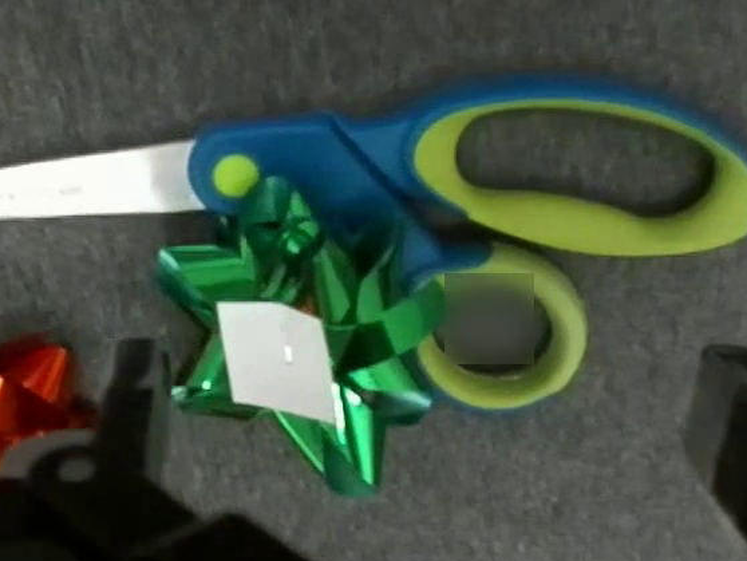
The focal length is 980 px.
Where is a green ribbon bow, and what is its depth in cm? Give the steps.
Location: (272, 259)
Opposite edges: (162, 251), (430, 398)
Apparent size = sqrt((430 - 162)^2 + (398 - 251)^2) = 306 px
Real size: about 6.6 cm
Depth = focal length * real size / apparent size = 980 * 6.6 / 306 = 21.1 cm
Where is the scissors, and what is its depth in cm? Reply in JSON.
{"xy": [367, 165], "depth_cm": 20.7}
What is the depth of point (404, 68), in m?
0.206
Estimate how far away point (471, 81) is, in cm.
20.4
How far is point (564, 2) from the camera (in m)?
0.200
